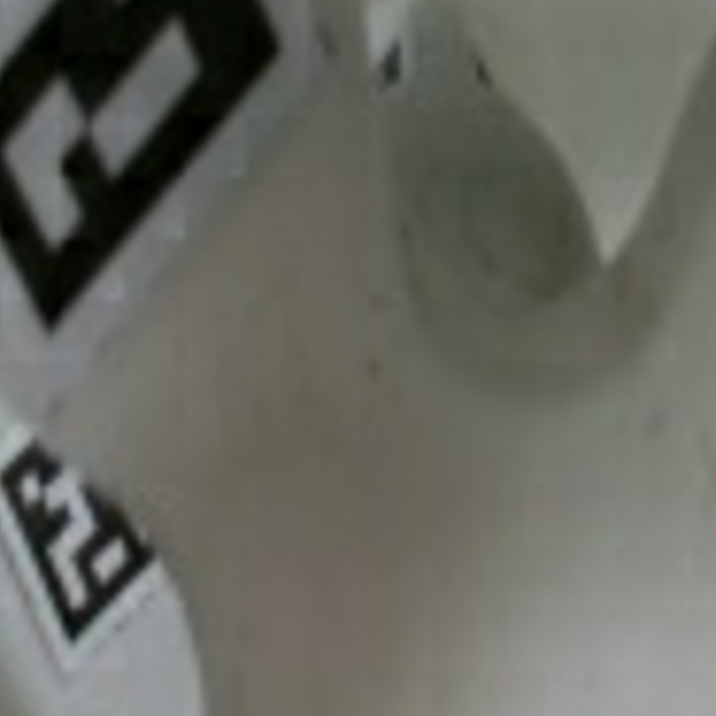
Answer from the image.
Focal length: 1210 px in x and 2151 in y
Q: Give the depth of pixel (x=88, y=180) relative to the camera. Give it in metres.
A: Around 0.086m.
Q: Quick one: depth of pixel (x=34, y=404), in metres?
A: About 0.089m from the camera.
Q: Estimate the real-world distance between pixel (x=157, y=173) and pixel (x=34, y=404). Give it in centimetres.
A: approx 1.3cm
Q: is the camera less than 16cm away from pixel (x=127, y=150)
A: Yes.
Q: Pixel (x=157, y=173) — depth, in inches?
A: About 3.4in from the camera.
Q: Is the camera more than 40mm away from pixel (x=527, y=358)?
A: Yes.
